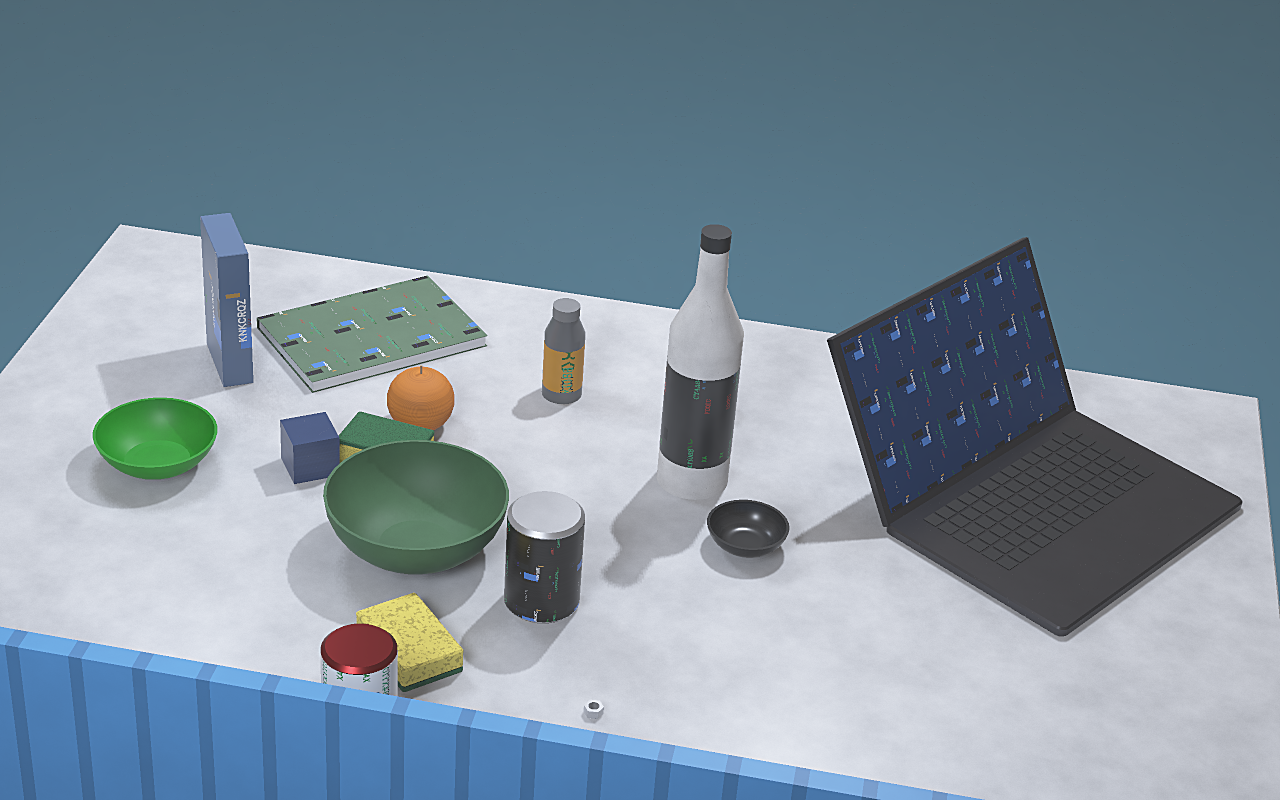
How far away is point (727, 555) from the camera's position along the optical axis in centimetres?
219.3

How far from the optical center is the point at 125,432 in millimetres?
2274

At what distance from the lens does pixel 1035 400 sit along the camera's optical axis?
2.395 m

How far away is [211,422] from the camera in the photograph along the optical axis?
2264 millimetres

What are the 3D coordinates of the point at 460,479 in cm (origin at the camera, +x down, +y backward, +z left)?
(8.1, -221.1, 18.4)

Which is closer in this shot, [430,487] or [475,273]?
[430,487]

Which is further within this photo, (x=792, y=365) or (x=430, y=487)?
(x=792, y=365)

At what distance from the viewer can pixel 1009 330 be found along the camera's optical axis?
2.372 metres

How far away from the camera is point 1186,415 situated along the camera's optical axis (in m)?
2.467

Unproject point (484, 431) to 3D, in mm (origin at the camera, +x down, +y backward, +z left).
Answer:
(34, -2347, 169)

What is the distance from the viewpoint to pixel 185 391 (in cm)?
237.2

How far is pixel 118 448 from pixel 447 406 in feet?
1.135

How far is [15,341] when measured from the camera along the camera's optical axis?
11.927ft

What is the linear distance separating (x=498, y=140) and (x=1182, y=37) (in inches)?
67.45

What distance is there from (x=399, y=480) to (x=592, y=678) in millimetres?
330

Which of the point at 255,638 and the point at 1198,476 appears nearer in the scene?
the point at 255,638

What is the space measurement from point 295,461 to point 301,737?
0.560m
